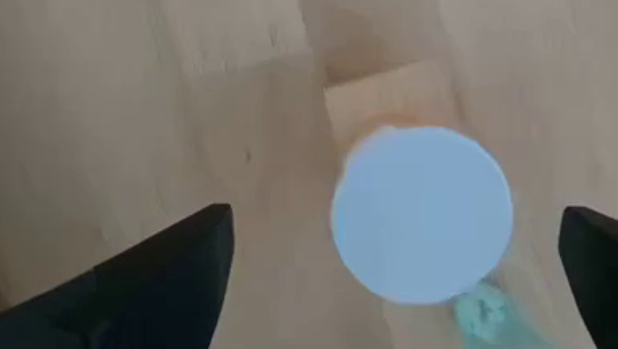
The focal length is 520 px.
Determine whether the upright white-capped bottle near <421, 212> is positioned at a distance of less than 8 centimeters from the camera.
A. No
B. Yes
A.

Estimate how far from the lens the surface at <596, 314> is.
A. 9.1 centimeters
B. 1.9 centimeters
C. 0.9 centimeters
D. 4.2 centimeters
A.

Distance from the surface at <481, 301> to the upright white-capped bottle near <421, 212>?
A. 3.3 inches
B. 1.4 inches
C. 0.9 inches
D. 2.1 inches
A.

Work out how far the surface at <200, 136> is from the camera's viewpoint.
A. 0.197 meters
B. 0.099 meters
A.

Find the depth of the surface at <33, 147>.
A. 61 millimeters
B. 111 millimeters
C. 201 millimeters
C.

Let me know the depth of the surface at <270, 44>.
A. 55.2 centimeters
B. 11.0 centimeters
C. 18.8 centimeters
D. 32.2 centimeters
C.

